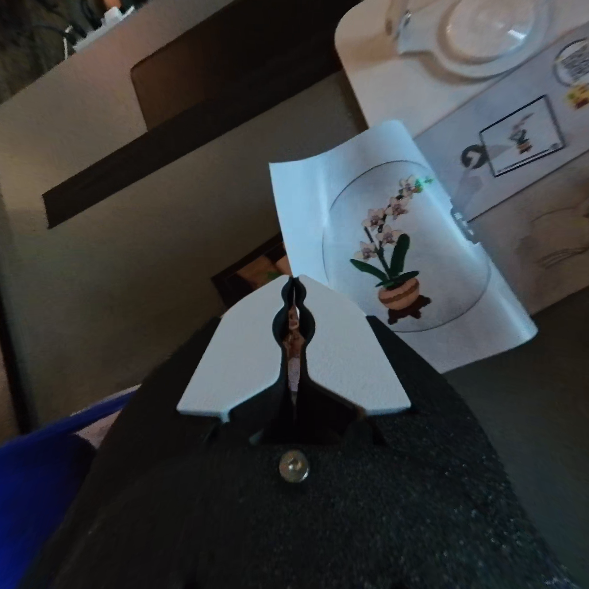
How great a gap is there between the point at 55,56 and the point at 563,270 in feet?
6.72

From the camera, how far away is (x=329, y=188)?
18.6cm

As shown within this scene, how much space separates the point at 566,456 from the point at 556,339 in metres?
0.09

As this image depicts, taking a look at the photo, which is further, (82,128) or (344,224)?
(82,128)

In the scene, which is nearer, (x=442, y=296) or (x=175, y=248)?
(x=442, y=296)

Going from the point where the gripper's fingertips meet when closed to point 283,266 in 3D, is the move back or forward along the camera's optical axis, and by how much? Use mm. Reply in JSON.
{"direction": "forward", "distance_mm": 96}

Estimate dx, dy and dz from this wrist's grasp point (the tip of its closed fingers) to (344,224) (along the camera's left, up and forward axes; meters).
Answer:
(-0.037, 0.043, 0.039)

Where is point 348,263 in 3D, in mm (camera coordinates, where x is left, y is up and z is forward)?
(-40, 23, 181)

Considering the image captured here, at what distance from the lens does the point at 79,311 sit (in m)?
0.29

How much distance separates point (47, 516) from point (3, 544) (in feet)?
0.10

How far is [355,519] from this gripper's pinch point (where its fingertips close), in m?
0.11

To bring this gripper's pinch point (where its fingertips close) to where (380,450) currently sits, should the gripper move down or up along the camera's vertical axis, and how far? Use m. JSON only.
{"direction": "down", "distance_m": 0.042}

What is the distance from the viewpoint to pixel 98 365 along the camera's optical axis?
282 mm

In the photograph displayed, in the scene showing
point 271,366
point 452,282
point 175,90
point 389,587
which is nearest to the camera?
point 389,587

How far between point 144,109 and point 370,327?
35.4 cm

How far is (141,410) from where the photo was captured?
0.211 feet

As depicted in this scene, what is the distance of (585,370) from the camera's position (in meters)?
0.19

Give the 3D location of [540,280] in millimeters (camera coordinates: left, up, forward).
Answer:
(-194, 11, 196)

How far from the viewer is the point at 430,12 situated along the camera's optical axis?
0.21 metres

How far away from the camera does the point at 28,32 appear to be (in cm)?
124.1

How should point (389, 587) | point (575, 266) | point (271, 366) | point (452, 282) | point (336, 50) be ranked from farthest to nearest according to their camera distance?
point (336, 50) > point (575, 266) > point (452, 282) > point (271, 366) > point (389, 587)

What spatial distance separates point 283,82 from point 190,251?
0.637ft

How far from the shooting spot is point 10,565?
0.20m

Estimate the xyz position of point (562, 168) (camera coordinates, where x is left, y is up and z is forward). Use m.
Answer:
(-0.211, 0.099, 0.194)

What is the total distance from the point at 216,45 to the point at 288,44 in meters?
0.08

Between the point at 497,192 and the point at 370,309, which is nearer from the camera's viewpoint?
the point at 370,309

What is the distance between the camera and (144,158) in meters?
0.28
